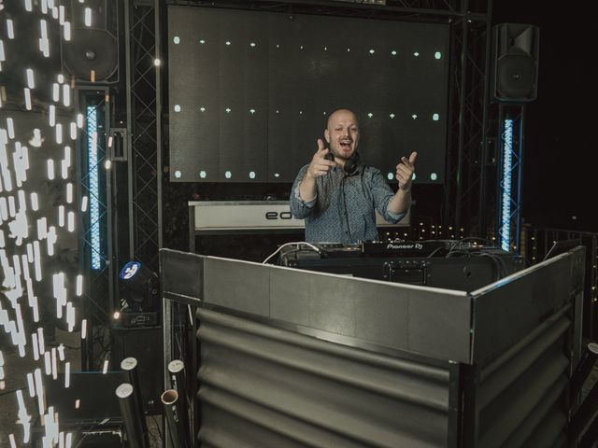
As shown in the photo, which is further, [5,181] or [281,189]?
[281,189]

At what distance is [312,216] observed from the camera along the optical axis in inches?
89.4

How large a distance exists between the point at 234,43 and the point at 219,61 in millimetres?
219

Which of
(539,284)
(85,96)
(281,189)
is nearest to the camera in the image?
(539,284)

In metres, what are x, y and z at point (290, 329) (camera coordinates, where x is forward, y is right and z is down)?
(0.87, -0.02, 0.20)

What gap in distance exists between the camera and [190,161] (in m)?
4.25

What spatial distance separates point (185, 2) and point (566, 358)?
4.10 meters

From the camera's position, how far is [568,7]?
577 cm

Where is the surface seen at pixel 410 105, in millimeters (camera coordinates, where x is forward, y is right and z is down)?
(4512, 1104, -1168)

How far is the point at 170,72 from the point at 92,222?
1.52 meters

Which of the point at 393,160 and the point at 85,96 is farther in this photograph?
the point at 393,160

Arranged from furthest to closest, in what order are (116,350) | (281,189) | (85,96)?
(281,189), (85,96), (116,350)

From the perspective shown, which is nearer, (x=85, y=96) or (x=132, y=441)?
(x=132, y=441)

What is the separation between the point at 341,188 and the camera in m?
2.29

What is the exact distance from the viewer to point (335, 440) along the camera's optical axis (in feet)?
2.72

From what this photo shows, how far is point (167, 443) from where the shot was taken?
109 cm

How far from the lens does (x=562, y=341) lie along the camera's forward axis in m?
1.08

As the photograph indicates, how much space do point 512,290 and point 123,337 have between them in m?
2.77

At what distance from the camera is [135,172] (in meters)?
4.79

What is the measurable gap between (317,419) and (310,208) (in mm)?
1331

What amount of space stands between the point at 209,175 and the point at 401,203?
263 centimetres

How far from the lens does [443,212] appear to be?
5.10 meters

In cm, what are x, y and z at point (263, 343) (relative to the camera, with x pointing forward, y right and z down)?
(92, -7, 24)
